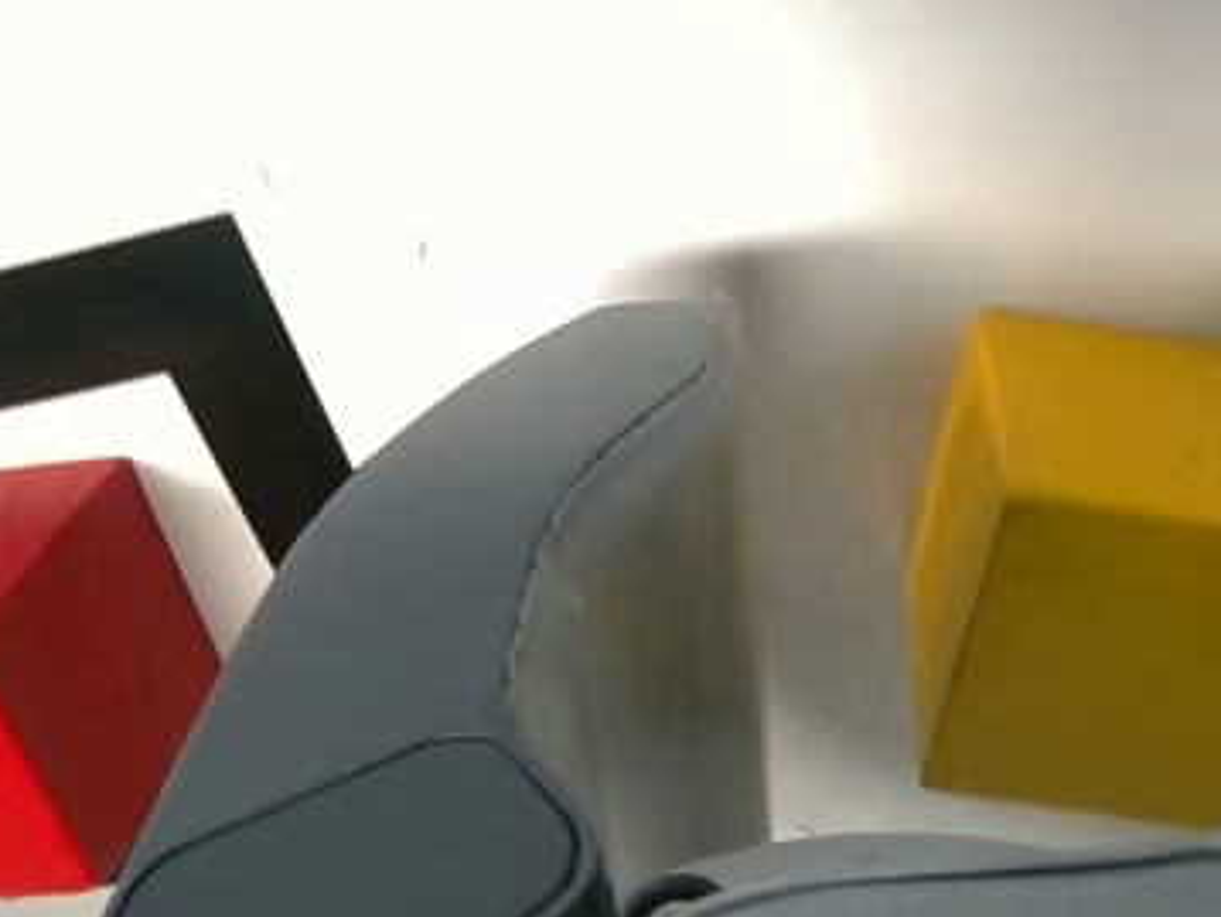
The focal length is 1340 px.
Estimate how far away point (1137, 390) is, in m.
0.142
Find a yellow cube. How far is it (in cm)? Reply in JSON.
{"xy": [1147, 588], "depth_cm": 12.2}
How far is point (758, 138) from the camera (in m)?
0.149
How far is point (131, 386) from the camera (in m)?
0.172
